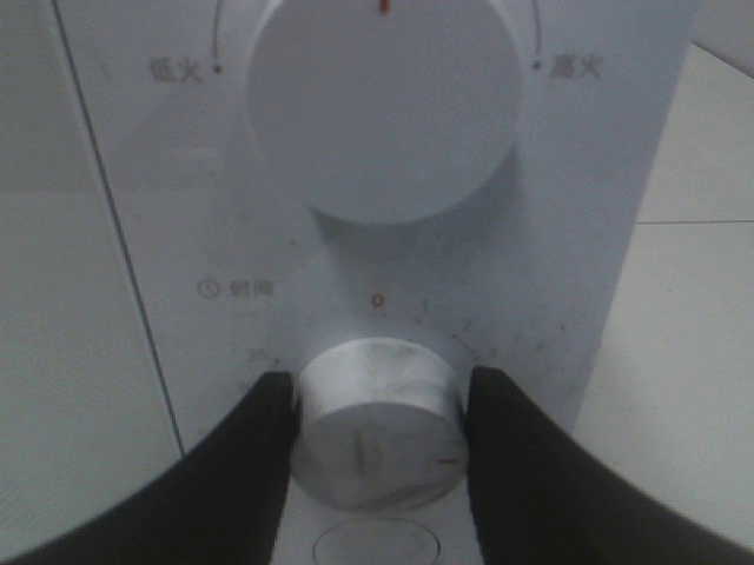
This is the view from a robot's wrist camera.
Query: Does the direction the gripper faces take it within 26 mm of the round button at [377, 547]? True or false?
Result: False.
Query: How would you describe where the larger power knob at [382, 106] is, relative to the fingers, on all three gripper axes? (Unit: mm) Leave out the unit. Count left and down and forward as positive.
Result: [+0, -62, -14]
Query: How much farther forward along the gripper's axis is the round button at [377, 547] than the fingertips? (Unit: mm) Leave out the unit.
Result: 19
